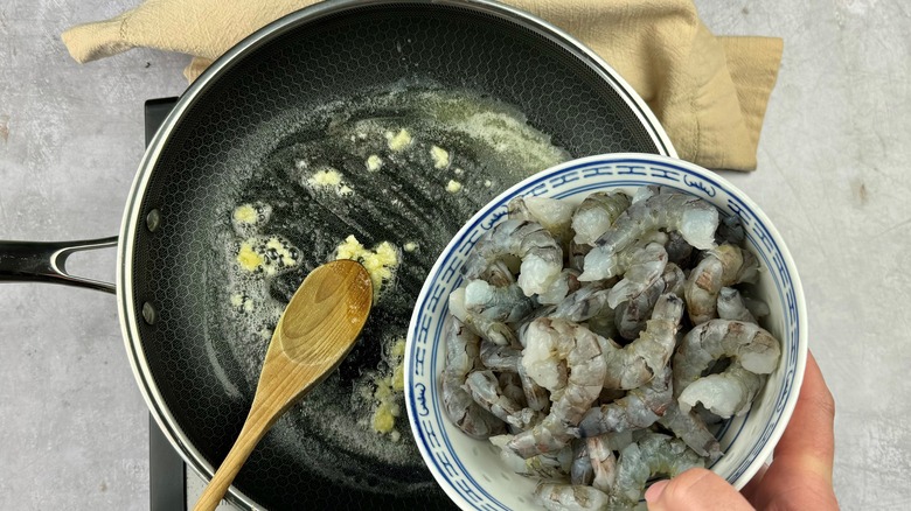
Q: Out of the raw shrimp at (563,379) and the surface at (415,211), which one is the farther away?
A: the surface at (415,211)
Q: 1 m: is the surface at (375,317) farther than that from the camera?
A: no
